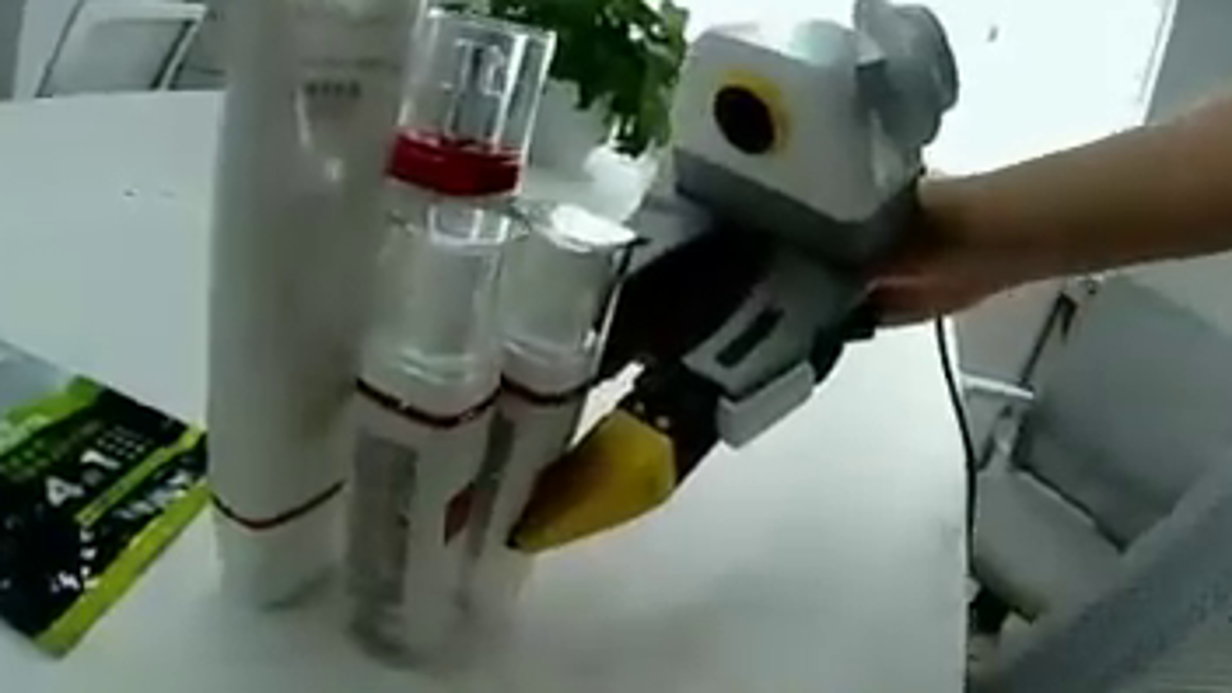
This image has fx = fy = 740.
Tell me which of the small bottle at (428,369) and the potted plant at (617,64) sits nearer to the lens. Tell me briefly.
The small bottle is nearer.
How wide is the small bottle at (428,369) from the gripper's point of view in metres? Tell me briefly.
Close to 0.029 m.
